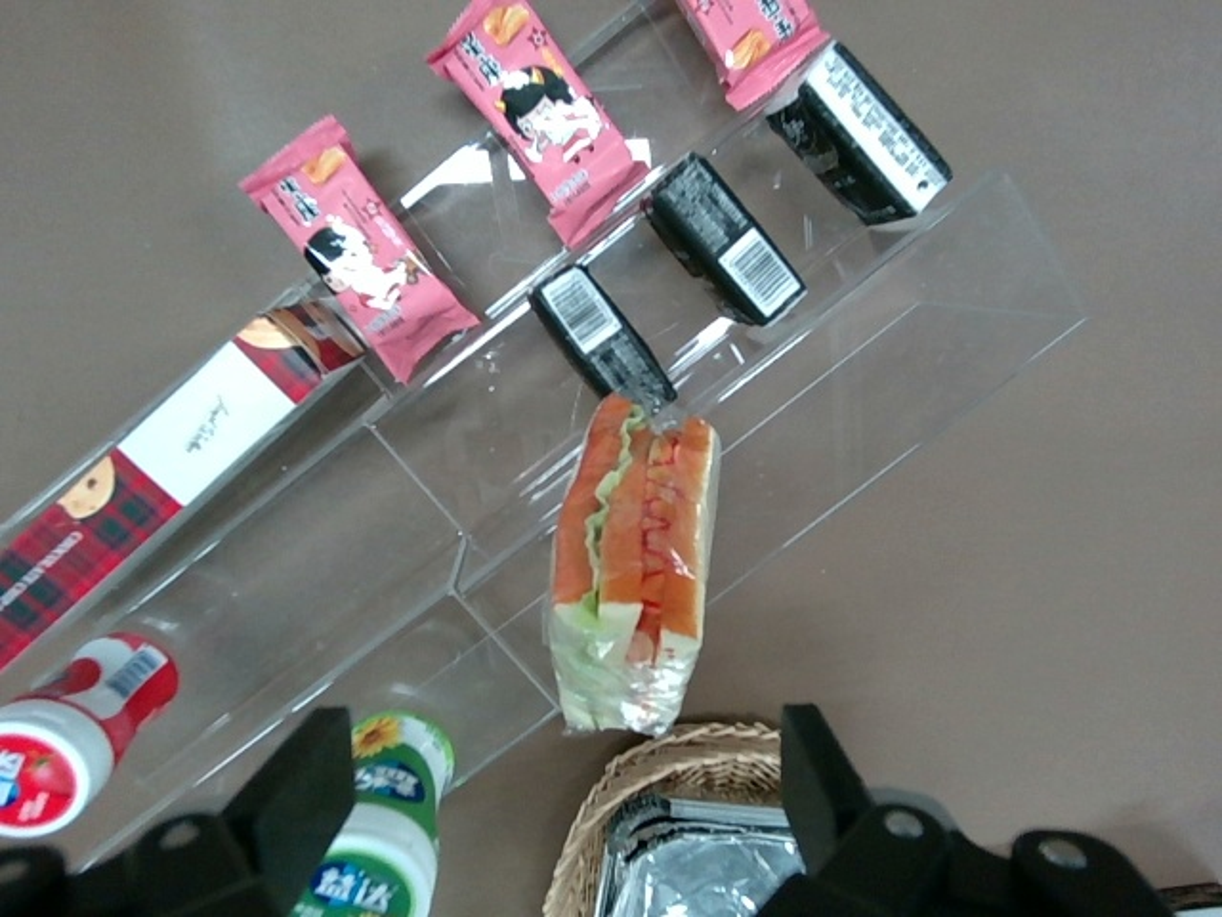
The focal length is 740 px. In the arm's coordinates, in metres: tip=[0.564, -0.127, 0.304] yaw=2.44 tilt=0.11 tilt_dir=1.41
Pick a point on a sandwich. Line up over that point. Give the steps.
Sandwich: pixel (636, 562)
Spot straight below the gripper: (575, 593)
Offset right in the picture ≈ 0.019 m
Offset up in the picture ≈ 0.006 m
Picture right, in the arm's axes = (cos(yaw), sin(yaw)) = (cos(2.44), sin(2.44)) = (-0.764, 0.645)
Picture up, in the arm's axes = (-sin(yaw), cos(yaw)) = (-0.645, -0.764)
Move = offset right · picture right + offset up · picture up = 0.019 · (-0.764, 0.645) + 0.006 · (-0.645, -0.764) = (-0.018, 0.008) m
Target = tip + move = (0.564, -0.127) + (-0.018, 0.008) = (0.546, -0.119) m
Distance to move = √((-0.018)² + 0.008²) = 0.01970 m
Already lined up (within 0.02 m)? 0.01970 < 0.02, so yes
